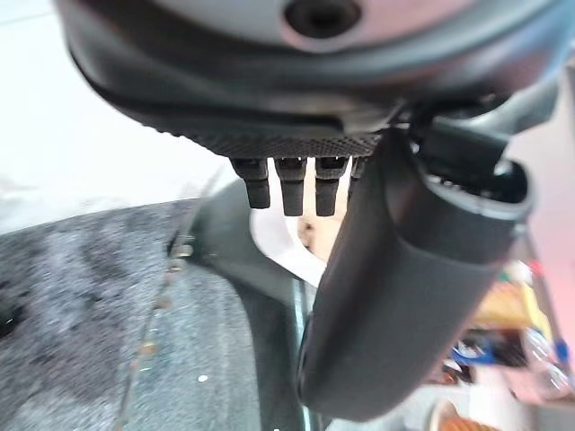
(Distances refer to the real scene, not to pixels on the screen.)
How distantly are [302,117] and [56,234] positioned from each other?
0.59 metres

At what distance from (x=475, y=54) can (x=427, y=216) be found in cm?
2.8

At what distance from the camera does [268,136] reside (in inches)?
2.67

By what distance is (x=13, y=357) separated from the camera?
0.40 meters

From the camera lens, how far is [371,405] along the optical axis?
0.300 feet

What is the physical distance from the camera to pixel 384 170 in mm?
61

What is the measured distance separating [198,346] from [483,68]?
1.864 ft

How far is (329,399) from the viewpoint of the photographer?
0.311 feet

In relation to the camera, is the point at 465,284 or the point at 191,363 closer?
the point at 465,284

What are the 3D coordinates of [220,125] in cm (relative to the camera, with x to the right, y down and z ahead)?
(-1.9, -2.3, 6.2)

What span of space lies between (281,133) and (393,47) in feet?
0.10

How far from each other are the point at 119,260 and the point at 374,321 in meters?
0.58

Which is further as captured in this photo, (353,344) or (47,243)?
(47,243)

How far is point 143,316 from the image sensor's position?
0.53 meters

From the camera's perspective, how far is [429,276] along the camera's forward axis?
0.06 meters

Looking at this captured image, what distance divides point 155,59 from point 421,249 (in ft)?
0.20

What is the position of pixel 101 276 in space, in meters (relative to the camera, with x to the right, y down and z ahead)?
(-0.369, 0.086, 0.497)

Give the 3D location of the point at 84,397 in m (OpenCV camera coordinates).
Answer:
(-0.363, 0.280, 0.449)

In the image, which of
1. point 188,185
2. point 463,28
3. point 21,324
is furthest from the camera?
point 188,185

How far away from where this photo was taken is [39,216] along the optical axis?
0.46m

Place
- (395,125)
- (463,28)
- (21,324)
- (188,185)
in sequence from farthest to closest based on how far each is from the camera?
(188,185) → (21,324) → (395,125) → (463,28)

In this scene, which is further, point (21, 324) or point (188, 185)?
point (188, 185)

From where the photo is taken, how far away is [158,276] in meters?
0.55
